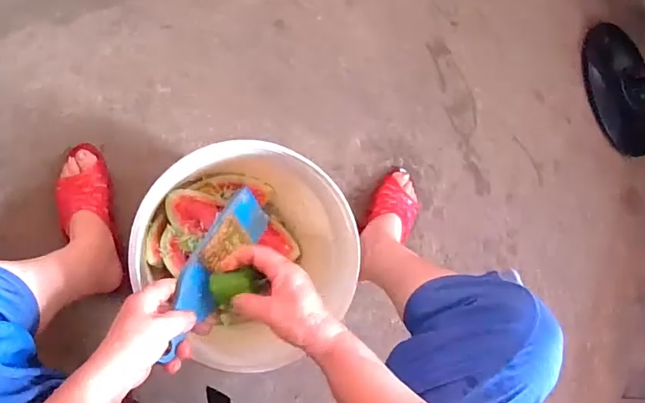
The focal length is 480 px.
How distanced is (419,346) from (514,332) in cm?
10.9

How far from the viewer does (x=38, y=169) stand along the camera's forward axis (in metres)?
0.652

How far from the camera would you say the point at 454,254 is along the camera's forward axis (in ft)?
3.104

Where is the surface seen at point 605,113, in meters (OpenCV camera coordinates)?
(0.807, -0.269, 1.176)

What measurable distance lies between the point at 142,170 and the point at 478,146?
0.668 m

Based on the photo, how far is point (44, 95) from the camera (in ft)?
2.171

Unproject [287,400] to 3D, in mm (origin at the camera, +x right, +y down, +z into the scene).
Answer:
(-56, 351, 798)

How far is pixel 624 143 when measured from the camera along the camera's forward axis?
1.206 meters

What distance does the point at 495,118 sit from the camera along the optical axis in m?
0.999

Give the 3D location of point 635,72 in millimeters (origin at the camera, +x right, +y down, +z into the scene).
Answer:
(994, -431, 1236)

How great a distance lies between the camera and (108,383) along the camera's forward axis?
35.7cm

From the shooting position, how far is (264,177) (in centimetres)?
73.5

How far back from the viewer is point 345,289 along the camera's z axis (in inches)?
22.95

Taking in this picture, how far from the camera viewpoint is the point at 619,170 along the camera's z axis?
1194 millimetres
